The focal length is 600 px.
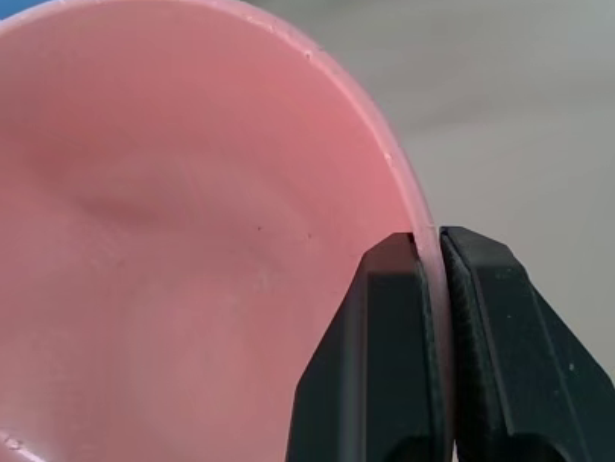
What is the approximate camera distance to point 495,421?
6.0 cm

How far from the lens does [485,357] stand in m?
0.07

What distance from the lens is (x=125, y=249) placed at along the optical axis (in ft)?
0.49

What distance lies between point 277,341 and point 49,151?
66mm

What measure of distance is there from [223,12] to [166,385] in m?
0.09

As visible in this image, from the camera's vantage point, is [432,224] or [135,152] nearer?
[432,224]

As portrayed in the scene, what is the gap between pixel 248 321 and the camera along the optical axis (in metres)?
0.14

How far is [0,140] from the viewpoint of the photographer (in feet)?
0.45

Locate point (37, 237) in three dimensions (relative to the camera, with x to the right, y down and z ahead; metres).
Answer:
(-0.063, 0.001, 0.149)

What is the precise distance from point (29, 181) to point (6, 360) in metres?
0.04

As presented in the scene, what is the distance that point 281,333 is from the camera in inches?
5.22

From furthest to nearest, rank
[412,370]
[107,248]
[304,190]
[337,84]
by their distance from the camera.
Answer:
[107,248], [304,190], [337,84], [412,370]

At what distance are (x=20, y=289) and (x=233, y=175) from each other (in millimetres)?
60

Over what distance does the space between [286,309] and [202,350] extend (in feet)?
0.08

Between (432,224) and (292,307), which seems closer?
(432,224)

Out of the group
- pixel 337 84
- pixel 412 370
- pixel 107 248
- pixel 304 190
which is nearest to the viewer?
pixel 412 370

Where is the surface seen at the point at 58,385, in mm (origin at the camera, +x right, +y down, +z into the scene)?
(-58, 36, 148)

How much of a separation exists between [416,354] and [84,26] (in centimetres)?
8.9

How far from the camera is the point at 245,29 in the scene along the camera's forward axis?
97 millimetres

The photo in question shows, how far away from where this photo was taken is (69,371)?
0.488 feet

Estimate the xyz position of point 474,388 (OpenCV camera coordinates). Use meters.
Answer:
(0.019, 0.018, 0.066)

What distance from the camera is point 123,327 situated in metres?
0.15

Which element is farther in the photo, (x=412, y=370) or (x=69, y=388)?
(x=69, y=388)
